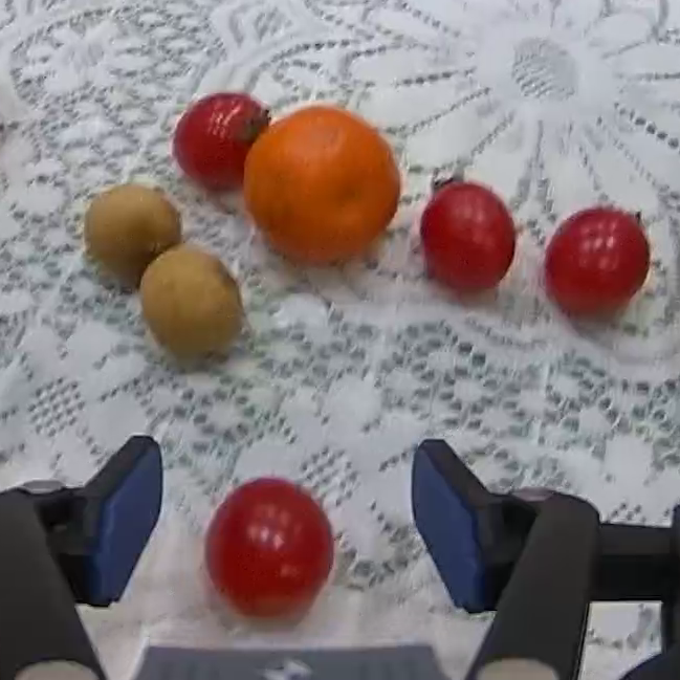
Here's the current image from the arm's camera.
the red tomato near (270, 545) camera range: 16 centimeters
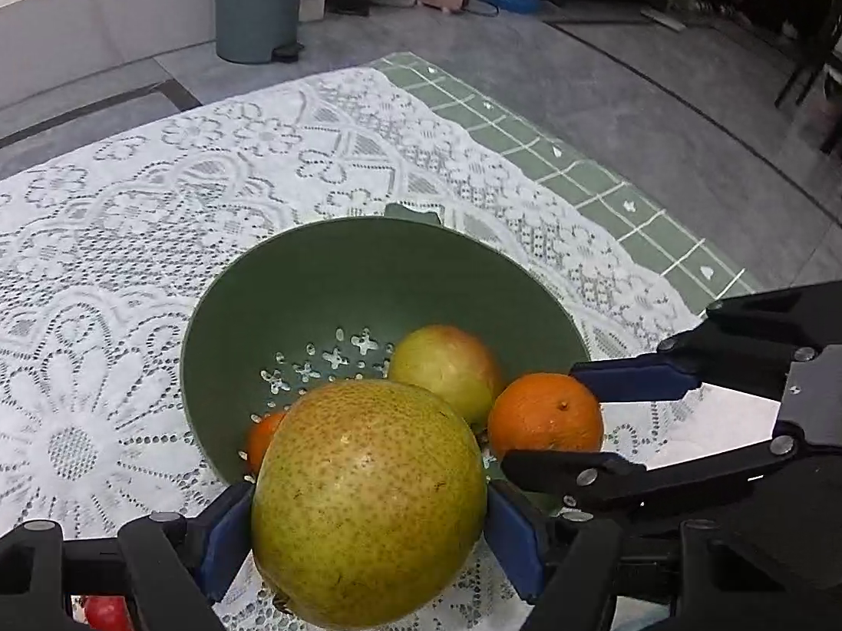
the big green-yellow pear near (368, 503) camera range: 12 centimeters
